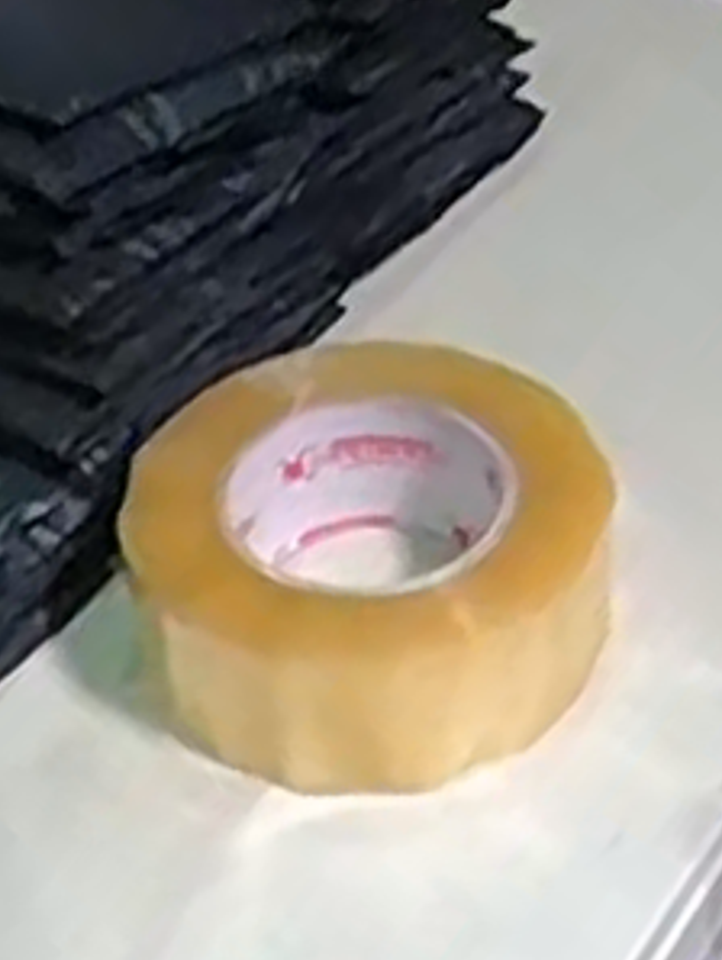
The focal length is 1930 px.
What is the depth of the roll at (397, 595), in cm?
53.8
